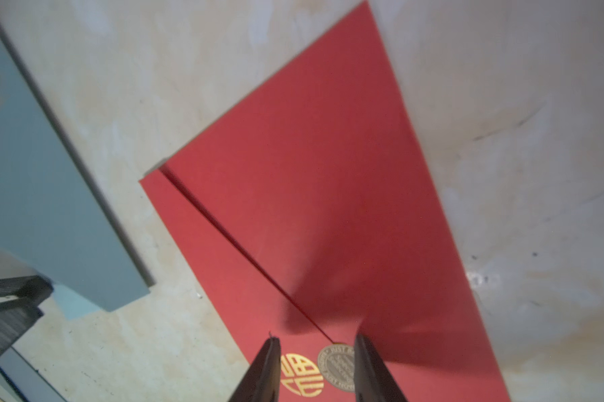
Query: I'm the arm. In my wrist camera, how far is the gold character at 300,378 above or below where I'm pointing (cm)? Count down as positive.
Result: 2.8
Query: How do I get my jaws over to the round gold seal at 336,366? Need all three directions. Answer in cm. Count right and down and forward as positive.
Result: 0.8, 1.4, 0.0
Query: How far to the left or right of where the gripper is pointing is the gold character at 300,378 (cm)? Positive means right.
Result: -0.9
